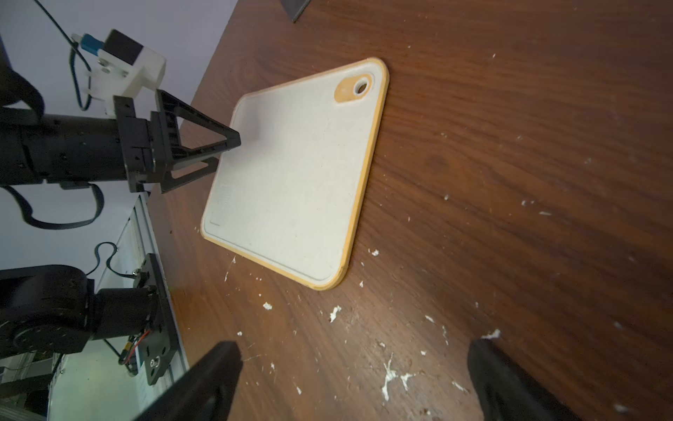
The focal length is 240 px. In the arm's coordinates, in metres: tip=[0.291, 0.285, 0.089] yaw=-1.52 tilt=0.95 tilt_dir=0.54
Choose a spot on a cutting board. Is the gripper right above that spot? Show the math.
Cutting board: at (281, 212)
Going straight down, the gripper lands at: (405, 329)
Offset right in the picture: about -0.124 m
Offset up in the picture: about 0.095 m
Picture right, in the arm's axes = (cos(yaw), sin(yaw)) = (cos(-1.52), sin(-1.52)) = (0.051, -0.999)
Picture up, in the arm's axes = (-sin(yaw), cos(yaw)) = (0.999, 0.051)
Move = offset right * picture right + offset up * picture up = -0.124 * (0.051, -0.999) + 0.095 * (0.999, 0.051) = (0.089, 0.129) m
New position = tip + move = (0.291, 0.285) + (0.089, 0.129) = (0.380, 0.414) m
Distance to move = sqrt(0.089^2 + 0.129^2) = 0.157 m
Lined up (within 0.02 m)? 0.157 >= 0.02, so no
